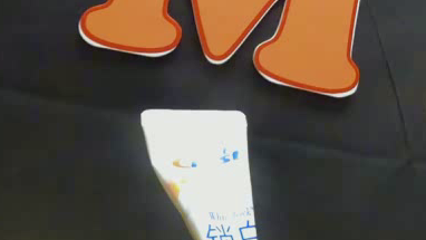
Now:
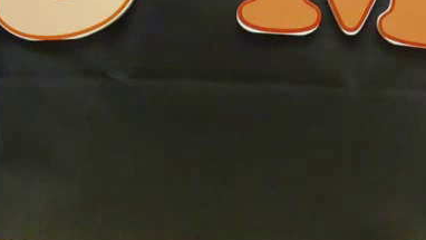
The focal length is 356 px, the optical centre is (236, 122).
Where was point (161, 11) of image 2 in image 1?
[3, 9]
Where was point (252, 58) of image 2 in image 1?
[93, 77]
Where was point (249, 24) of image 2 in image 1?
[90, 35]
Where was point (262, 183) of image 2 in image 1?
[83, 222]
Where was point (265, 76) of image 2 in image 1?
[98, 99]
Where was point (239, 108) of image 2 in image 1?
[62, 133]
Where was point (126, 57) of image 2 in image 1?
out of view
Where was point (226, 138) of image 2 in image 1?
[46, 165]
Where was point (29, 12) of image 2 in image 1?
out of view
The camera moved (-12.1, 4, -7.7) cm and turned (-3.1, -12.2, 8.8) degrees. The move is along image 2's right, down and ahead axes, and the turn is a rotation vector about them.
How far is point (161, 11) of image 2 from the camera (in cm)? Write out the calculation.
Match in image 1: (3, 9)
Lens distortion: too large to triangulate
Estimated depth ≈ 46.3 cm
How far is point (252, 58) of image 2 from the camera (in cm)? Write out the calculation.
Match in image 1: (93, 77)
Lens distortion: too large to triangulate
Estimated depth ≈ 48.7 cm
